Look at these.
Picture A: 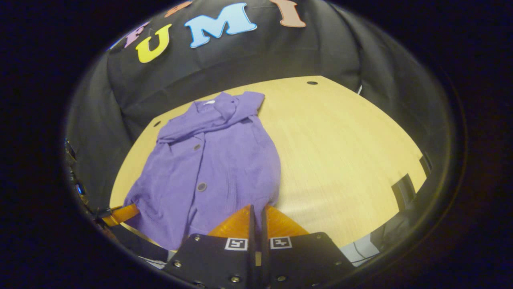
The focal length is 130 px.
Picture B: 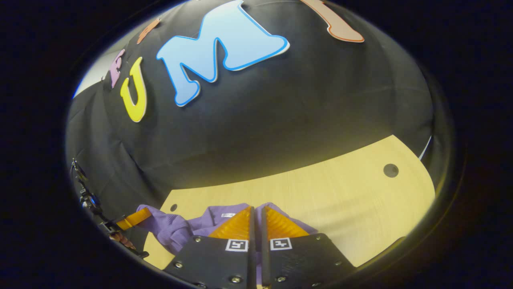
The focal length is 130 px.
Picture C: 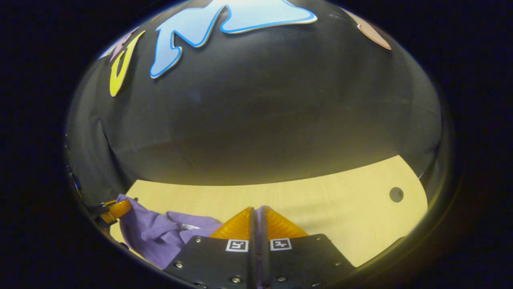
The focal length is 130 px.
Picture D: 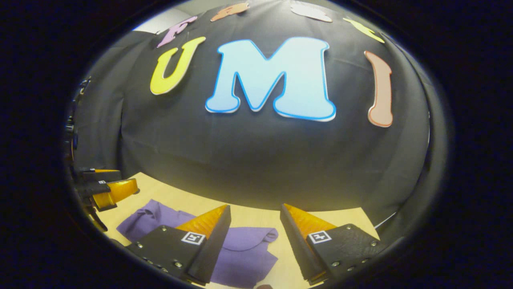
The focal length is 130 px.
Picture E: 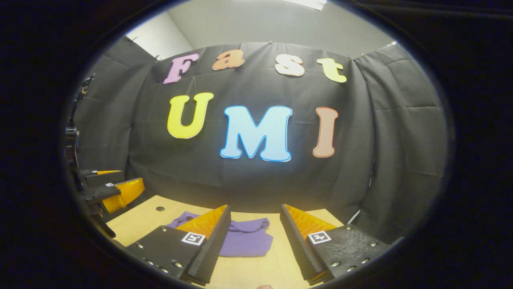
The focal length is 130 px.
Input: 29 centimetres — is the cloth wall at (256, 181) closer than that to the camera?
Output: Nope.
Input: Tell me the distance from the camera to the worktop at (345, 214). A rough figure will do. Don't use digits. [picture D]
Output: Thirty-four centimetres.
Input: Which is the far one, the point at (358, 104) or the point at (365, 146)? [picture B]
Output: The point at (365, 146).
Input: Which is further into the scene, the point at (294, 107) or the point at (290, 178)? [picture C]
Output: The point at (290, 178).
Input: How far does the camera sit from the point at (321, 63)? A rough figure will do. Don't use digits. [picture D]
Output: Twenty-three centimetres.
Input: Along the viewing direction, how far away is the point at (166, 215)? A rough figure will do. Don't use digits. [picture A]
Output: Seventeen centimetres.
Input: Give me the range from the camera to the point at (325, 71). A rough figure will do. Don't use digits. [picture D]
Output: Twenty-four centimetres.
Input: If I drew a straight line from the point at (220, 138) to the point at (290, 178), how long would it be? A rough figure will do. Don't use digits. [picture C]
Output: Eighteen centimetres.
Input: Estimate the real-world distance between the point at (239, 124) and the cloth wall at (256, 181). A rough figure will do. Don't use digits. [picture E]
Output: Thirty-two centimetres.
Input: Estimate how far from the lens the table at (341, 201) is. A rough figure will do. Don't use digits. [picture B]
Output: Twenty-three centimetres.
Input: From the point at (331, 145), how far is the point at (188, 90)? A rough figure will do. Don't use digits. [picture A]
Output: Seventy-four centimetres.
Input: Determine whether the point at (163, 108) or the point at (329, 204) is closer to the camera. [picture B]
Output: The point at (329, 204).
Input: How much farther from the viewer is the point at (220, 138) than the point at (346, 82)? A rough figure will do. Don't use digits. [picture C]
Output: Nine centimetres.
